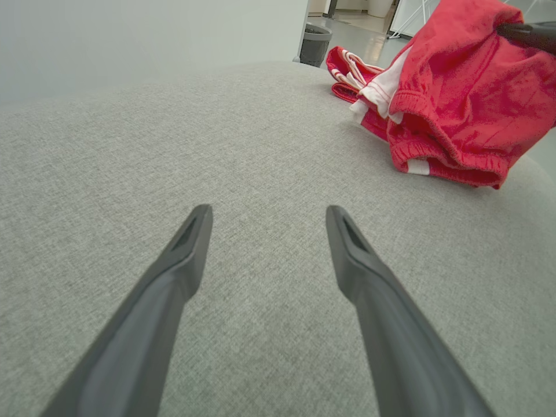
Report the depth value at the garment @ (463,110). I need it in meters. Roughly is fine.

The camera is 0.24 m from the garment @ (463,110).

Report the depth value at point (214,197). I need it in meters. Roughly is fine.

The camera is 0.17 m from point (214,197).

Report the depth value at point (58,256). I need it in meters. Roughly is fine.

The camera is 0.12 m from point (58,256).

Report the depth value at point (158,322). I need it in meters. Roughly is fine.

The camera is 0.07 m from point (158,322).

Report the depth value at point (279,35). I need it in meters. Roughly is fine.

The camera is 0.92 m from point (279,35).

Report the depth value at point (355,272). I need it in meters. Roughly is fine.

The camera is 0.08 m from point (355,272).

